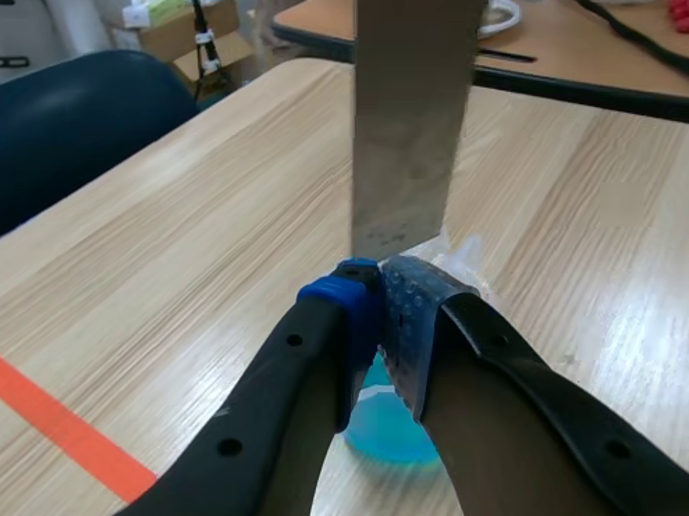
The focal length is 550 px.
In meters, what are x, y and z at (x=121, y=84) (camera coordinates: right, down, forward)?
(-0.254, -0.198, 0.618)

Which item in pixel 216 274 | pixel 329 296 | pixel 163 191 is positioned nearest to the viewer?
pixel 329 296

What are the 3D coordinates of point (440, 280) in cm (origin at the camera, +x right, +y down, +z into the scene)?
(2.0, 0.5, 11.4)

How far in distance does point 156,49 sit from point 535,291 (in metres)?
2.013

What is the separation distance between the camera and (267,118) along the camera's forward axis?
61.8 cm

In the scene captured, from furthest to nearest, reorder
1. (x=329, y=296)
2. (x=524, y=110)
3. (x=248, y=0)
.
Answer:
(x=248, y=0)
(x=524, y=110)
(x=329, y=296)

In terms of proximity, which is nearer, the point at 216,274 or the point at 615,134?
the point at 216,274

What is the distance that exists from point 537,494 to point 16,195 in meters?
0.605

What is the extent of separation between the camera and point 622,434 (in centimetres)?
7.1

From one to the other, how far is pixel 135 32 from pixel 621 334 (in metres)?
2.082

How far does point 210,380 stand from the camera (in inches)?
13.73

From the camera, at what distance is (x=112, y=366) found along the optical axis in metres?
0.364

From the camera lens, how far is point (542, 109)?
0.576 meters

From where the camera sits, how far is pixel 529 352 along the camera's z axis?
0.090 m

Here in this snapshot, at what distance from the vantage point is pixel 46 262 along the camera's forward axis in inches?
17.91

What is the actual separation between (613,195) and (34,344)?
1.526ft

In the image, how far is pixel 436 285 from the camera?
0.111 m

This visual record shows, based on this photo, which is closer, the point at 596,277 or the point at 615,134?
the point at 596,277

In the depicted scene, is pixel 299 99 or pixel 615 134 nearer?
pixel 615 134

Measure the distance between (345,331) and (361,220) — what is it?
99 mm

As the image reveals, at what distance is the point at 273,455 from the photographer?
0.068 meters

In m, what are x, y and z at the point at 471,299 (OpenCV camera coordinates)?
(0.024, 0.008, 0.105)

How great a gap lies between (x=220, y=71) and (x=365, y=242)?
2005 millimetres
